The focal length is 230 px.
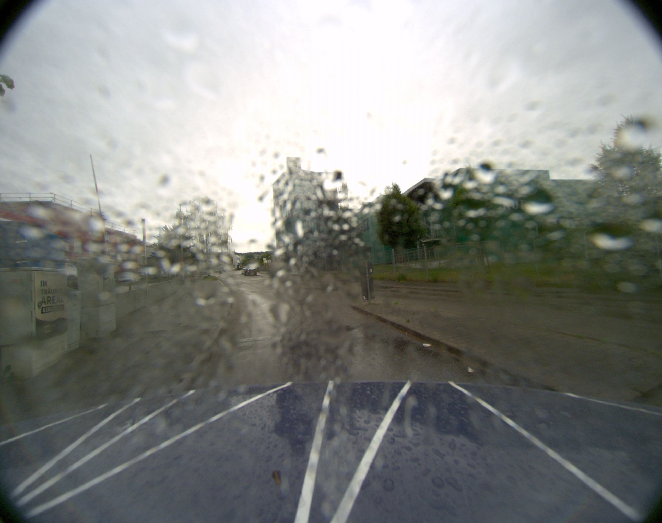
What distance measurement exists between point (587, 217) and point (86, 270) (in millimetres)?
30882

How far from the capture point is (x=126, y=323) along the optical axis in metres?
6.44

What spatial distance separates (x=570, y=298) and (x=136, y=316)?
14579 mm

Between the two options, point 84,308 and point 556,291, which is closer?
point 84,308

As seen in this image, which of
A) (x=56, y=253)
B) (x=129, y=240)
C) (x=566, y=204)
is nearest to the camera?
(x=56, y=253)

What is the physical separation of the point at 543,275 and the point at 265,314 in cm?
1361

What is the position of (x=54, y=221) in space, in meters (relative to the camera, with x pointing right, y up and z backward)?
(-30.73, 4.66, -25.67)

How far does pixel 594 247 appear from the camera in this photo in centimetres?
1047

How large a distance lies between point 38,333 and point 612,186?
19.6 meters

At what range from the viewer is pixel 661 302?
699 cm

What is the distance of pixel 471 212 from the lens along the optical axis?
13.3m

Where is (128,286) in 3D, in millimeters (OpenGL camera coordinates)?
(-6528, -708, -7437)

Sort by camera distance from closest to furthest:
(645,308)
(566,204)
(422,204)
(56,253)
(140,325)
(56,253)
(140,325)
(645,308)
(566,204)
(422,204)

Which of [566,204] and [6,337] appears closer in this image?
[6,337]

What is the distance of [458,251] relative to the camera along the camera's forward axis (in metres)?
16.6

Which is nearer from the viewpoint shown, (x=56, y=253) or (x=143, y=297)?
(x=56, y=253)

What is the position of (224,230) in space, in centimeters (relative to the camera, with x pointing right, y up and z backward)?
(-1794, 550, -3874)

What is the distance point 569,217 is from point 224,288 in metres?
28.6

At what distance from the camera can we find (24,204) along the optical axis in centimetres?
2518

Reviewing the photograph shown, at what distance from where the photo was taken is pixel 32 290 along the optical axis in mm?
3139

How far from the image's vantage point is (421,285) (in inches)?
530

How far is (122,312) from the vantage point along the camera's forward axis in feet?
21.9

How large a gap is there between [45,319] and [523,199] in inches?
976
